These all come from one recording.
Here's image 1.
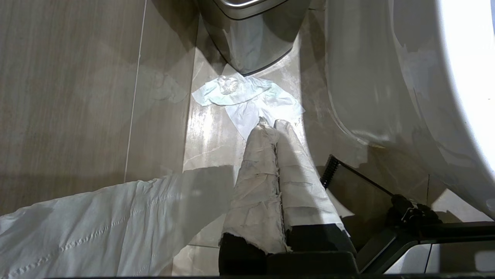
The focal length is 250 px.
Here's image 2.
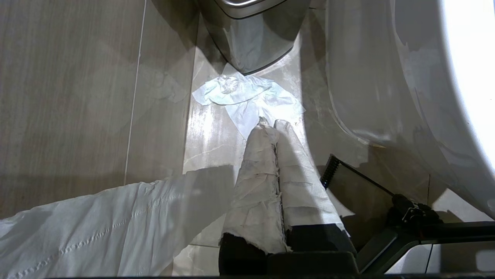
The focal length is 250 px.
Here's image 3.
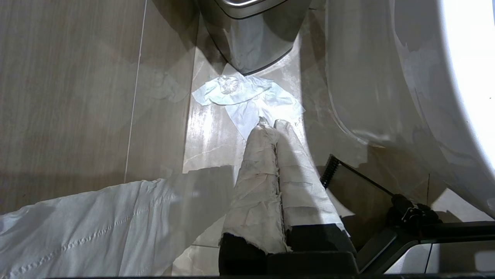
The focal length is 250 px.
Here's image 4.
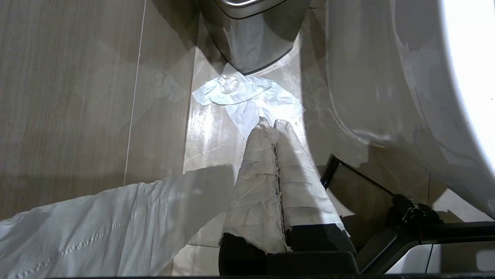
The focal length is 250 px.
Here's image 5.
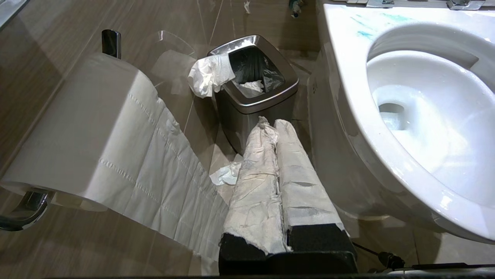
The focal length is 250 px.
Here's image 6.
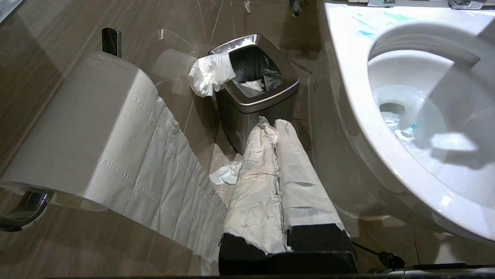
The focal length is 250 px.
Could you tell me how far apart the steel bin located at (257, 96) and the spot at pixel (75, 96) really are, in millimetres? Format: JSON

{"result_mm": 457}

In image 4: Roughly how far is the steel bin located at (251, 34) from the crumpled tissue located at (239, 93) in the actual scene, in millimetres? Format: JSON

{"result_mm": 218}

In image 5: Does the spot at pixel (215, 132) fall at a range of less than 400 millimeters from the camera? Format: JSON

{"result": false}

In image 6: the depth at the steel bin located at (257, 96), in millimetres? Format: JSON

{"result_mm": 590}

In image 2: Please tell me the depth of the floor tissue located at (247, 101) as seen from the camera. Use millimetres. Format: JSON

{"result_mm": 632}

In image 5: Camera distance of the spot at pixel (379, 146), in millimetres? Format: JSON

{"result_mm": 376}

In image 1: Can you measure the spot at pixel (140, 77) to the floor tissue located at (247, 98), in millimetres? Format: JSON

{"result_mm": 306}

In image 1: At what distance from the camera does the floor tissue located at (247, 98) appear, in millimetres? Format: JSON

{"result_mm": 633}

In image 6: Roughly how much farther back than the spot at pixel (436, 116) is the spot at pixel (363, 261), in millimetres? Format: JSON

{"result_mm": 117}

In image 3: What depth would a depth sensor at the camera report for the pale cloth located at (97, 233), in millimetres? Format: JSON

{"result_mm": 121}

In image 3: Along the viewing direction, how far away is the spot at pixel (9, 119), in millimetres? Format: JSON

{"result_mm": 180}

